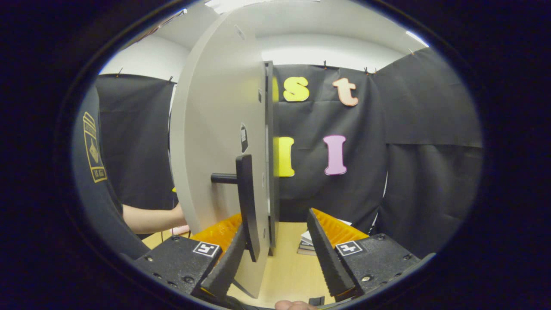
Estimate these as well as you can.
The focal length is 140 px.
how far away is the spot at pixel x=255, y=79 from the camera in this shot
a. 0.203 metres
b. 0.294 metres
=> b
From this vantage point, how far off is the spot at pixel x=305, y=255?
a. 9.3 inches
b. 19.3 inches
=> b
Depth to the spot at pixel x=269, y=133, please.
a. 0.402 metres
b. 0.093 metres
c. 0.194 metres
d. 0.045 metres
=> a
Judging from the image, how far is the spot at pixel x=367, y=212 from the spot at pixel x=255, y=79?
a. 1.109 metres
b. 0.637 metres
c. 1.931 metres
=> a
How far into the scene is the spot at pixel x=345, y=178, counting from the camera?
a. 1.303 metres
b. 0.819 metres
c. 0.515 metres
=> b
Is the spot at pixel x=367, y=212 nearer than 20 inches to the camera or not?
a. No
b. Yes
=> a
